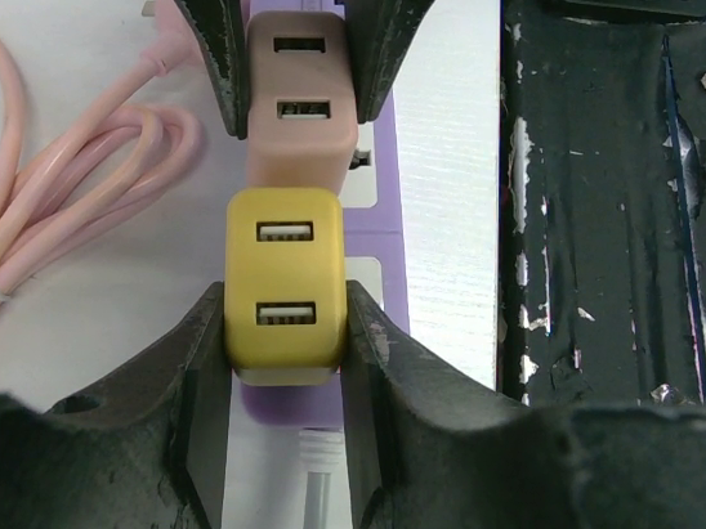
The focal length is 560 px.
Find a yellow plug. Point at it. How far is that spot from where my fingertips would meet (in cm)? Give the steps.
Where the fingertips would meet: pixel (288, 293), depth: about 14.9 cm
Yellow plug: pixel (285, 304), depth: about 11.5 cm
Forward = object depth - fingertip depth = 11.5 - 14.9 = -3.4 cm
Right of the fingertips: about 0.0 cm
Down from the fingertips: about -0.2 cm
Total distance = sqrt(forward^2 + right^2 + down^2) = sqrt((-3.4)^2 + 0.0^2 + (-0.2)^2) = 3.4 cm
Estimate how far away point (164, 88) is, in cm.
21.7
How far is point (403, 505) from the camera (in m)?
0.066
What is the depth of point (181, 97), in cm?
21.7
